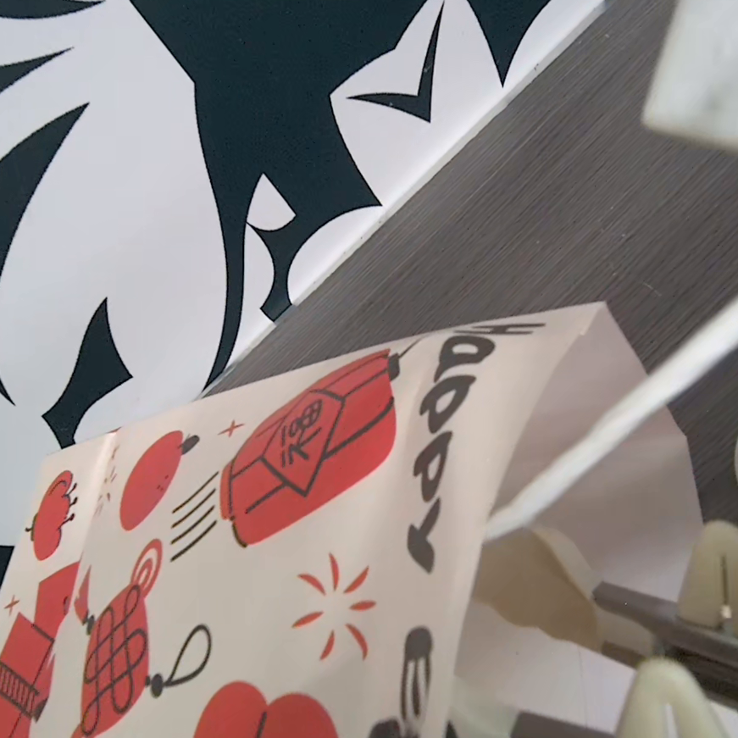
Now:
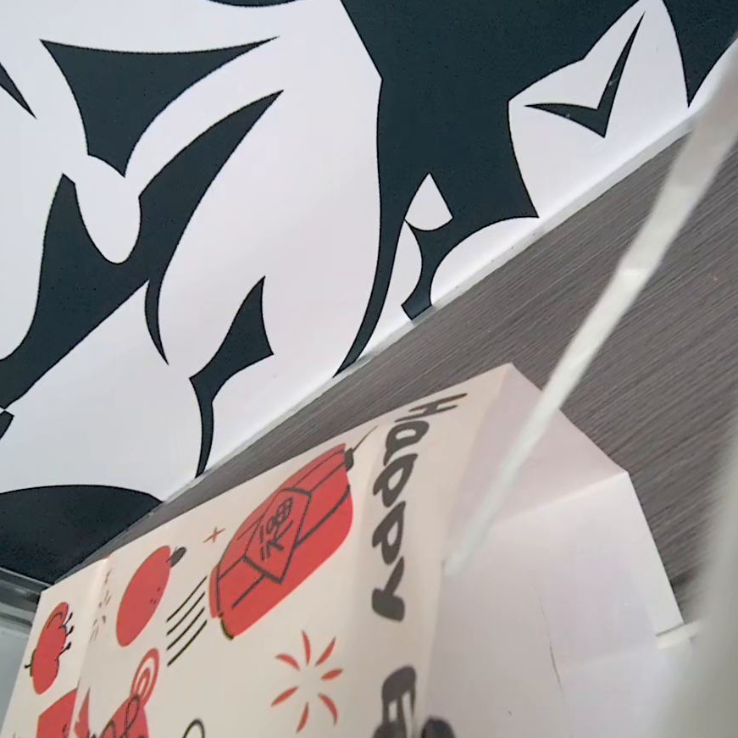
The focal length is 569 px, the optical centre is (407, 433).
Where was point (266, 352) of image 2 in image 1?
[124, 375]
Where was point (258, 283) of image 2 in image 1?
[101, 305]
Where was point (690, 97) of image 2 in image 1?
[503, 77]
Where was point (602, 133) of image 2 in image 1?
[426, 118]
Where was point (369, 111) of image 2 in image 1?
[188, 116]
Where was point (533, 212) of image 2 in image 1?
[375, 200]
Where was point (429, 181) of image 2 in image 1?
[264, 181]
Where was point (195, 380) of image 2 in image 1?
[49, 416]
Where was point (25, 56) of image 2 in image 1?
out of view
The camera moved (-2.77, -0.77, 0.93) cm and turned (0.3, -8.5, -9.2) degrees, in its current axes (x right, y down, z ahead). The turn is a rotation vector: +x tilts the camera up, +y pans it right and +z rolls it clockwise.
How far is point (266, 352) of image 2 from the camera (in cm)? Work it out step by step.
Match in image 1: (124, 375)
Lens distortion: small
With the camera's turn undone = (124, 375) rotated by (-0.3, 8.5, 9.2) degrees = (234, 346)
Disparity in x = 234 - 266 = -32 px
Pixels from centre = 234 - 407 = -173 px
Depth = (focal length * move right - pixels from centre * move ahead) / disparity = (569 * (-2.77) - (-173) * 0.93) / (-32) = (-1576.13 - (-160.89)) / (-32) = -1415.24 / (-32) = 44.2 cm
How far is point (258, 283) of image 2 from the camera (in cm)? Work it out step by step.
Match in image 1: (101, 305)
Lens distortion: small, but non-square pixels can throw off triangulation
Depth ~ 39.8 cm
